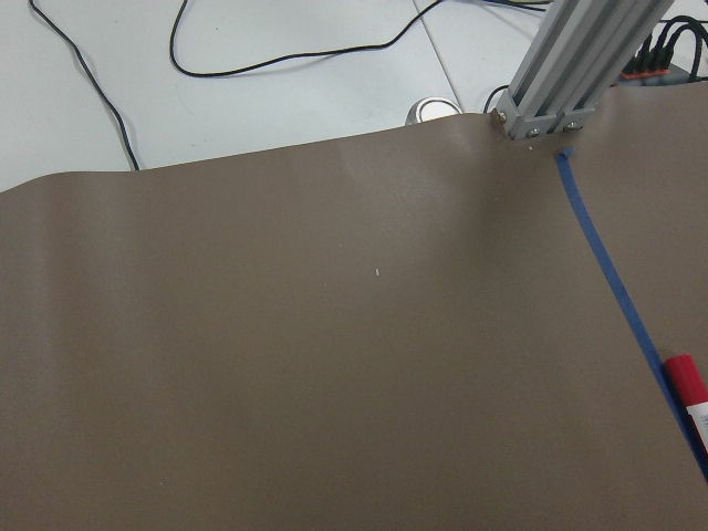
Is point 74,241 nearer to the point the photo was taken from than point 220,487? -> Nope.
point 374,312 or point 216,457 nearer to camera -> Point 216,457.
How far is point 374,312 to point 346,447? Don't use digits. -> Eight centimetres.
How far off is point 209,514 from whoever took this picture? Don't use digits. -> Twenty-eight centimetres.
